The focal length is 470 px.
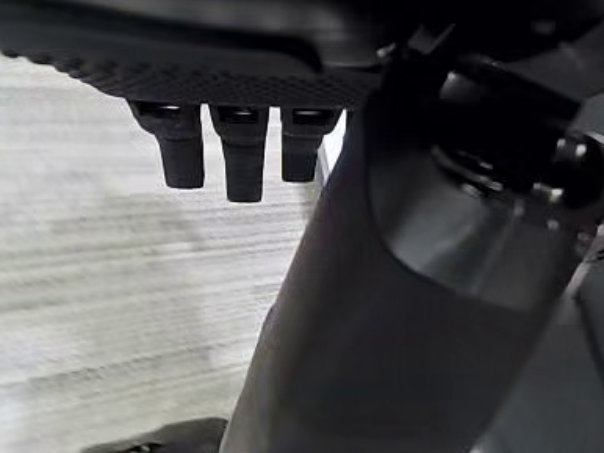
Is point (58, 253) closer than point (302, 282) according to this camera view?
No

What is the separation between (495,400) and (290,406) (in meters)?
0.040

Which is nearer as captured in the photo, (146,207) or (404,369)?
(404,369)

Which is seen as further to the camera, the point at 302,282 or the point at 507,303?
the point at 302,282

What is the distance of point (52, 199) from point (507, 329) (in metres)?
0.684

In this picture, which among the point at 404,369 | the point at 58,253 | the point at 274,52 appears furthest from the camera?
the point at 58,253

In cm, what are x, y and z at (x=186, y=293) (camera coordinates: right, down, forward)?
(-16.2, 9.3, 67.4)

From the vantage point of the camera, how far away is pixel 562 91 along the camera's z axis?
0.069 m

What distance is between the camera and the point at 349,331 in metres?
0.085

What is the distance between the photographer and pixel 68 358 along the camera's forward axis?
23.96 inches

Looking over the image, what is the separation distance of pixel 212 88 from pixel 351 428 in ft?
0.224

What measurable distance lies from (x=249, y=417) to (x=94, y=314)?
583 millimetres

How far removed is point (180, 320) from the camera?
663mm

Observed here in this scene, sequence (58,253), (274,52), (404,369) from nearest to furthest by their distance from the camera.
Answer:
1. (274,52)
2. (404,369)
3. (58,253)

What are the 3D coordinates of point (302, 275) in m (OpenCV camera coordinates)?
(0.000, 0.010, 0.095)

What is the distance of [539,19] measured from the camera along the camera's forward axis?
0.059 meters

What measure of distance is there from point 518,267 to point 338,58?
39 mm

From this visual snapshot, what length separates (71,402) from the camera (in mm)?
599

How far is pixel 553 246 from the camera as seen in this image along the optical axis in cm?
6.7

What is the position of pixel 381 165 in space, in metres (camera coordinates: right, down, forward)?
(0.013, -0.010, 0.077)

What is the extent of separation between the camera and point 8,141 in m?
0.644

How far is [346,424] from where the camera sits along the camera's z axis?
0.093m
